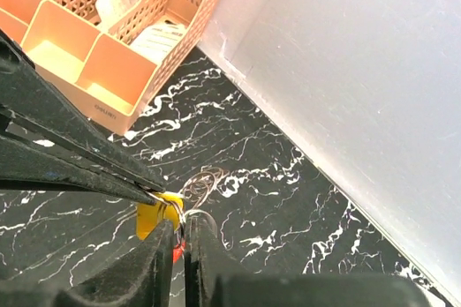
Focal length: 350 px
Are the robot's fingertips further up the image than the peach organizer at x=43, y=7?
No.
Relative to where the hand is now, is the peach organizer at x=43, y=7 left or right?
Left.
